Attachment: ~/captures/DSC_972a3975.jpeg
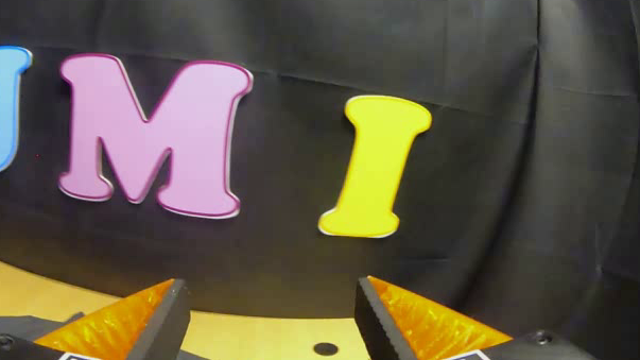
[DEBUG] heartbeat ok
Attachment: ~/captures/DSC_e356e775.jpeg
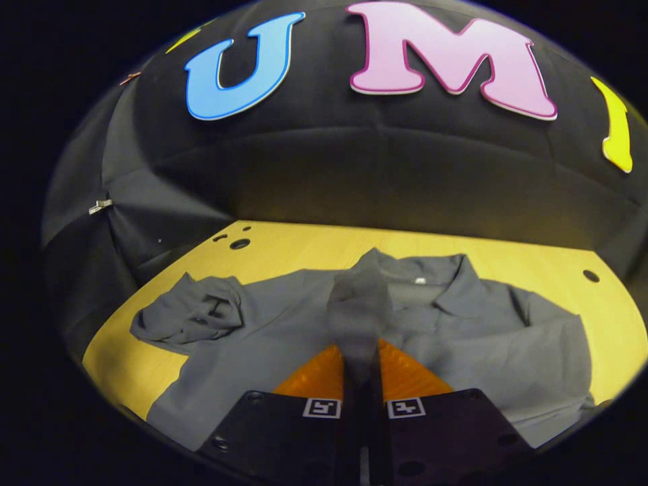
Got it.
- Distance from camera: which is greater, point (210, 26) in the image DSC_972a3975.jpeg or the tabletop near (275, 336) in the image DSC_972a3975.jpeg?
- the tabletop near (275, 336) in the image DSC_972a3975.jpeg
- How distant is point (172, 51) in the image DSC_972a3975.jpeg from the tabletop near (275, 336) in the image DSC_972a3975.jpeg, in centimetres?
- 67.1 centimetres
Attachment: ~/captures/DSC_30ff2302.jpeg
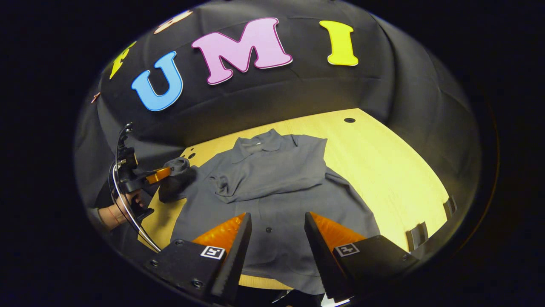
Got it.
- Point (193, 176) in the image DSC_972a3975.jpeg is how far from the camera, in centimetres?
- 55.6 centimetres
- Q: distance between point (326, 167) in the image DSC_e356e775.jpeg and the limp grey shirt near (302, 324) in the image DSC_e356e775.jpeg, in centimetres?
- 32.5 centimetres
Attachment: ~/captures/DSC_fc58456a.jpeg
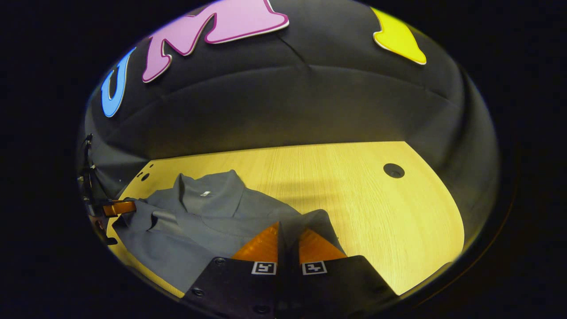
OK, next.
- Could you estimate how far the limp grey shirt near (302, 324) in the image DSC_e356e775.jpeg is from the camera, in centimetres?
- 26.6 centimetres
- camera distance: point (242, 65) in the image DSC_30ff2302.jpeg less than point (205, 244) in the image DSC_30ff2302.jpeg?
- no
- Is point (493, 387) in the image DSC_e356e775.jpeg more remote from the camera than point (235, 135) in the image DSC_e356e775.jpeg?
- no
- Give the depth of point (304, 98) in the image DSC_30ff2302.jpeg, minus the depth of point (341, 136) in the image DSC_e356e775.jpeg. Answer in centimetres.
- 23.1 centimetres
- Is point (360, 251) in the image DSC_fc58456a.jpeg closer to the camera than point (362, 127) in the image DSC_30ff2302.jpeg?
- yes
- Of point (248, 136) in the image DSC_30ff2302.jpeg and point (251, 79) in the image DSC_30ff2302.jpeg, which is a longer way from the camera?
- point (248, 136) in the image DSC_30ff2302.jpeg
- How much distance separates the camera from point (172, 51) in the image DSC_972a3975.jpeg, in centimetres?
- 49.2 centimetres
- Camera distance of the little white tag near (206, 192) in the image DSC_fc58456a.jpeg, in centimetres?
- 27.4 centimetres
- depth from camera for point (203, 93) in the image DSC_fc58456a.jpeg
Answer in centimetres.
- 23.5 centimetres
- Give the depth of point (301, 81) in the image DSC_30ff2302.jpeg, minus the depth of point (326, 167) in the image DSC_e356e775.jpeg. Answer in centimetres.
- 9.1 centimetres
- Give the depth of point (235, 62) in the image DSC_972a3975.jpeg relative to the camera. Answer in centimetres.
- 52.2 centimetres
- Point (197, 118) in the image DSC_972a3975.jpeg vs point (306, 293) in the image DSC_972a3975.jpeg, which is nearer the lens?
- point (197, 118) in the image DSC_972a3975.jpeg
